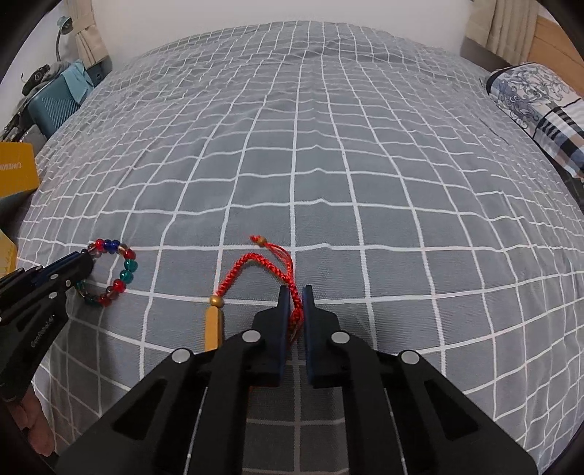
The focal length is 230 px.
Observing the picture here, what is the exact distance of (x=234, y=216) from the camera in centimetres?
16.2

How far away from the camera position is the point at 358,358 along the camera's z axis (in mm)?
66

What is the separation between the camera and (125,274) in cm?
13.1

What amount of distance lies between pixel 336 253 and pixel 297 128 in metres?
0.16

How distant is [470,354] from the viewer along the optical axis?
4.08 inches

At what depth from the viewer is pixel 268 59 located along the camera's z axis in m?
0.45

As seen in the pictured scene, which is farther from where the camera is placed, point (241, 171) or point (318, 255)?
point (241, 171)

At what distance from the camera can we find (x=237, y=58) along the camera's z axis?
18.40 inches

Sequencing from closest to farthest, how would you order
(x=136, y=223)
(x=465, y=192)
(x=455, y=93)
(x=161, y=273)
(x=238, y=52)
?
(x=161, y=273), (x=136, y=223), (x=465, y=192), (x=455, y=93), (x=238, y=52)

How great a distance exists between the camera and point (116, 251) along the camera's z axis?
0.14 metres

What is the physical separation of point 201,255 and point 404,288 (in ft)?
0.45

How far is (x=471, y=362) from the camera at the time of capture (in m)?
0.10

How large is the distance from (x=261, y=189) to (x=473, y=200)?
0.21 m

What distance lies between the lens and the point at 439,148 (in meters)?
0.22

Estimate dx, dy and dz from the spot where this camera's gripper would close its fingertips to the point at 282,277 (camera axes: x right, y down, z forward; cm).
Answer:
(-1.1, -1.3, 0.5)

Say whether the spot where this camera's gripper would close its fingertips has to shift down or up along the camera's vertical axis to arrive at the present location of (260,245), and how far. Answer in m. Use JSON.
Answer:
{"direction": "up", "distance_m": 0.031}

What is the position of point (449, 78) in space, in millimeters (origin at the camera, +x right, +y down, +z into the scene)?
(466, -492, 442)

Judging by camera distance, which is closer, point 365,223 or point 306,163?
point 365,223

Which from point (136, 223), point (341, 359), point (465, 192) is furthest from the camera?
point (465, 192)

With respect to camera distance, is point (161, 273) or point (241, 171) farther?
point (241, 171)

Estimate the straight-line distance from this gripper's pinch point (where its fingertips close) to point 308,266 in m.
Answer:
0.02

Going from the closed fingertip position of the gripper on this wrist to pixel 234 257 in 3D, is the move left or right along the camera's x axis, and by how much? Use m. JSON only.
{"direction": "left", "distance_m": 0.043}

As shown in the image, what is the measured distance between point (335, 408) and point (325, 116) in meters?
0.30

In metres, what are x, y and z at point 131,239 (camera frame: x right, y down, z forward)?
(-0.137, 0.001, 0.149)

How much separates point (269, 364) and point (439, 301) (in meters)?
0.12

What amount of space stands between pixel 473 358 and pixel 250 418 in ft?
0.48

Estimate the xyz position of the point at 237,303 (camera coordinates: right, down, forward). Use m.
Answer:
(-0.036, 0.040, 0.128)
